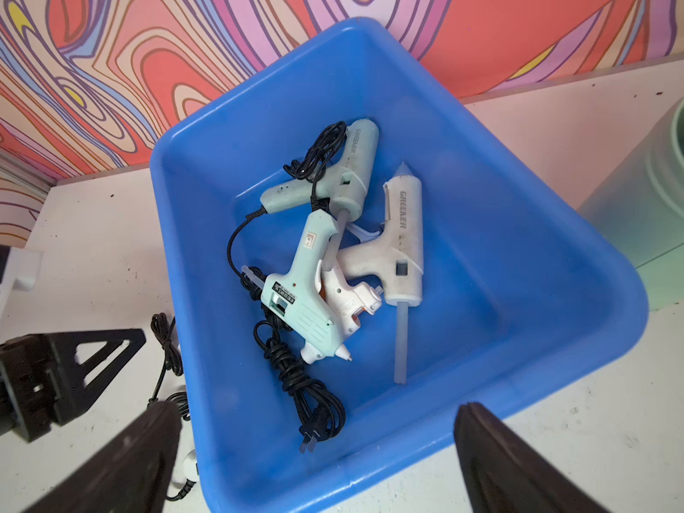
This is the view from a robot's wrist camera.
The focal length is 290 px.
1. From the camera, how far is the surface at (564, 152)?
365 millimetres
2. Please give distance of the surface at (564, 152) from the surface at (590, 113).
64 millimetres
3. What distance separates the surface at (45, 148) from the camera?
528 millimetres
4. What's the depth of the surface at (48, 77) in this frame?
412 millimetres
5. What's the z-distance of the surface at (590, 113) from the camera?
378 millimetres
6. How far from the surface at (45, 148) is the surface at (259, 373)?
637 millimetres
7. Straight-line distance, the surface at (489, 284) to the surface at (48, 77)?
683 millimetres
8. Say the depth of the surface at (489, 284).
315 millimetres
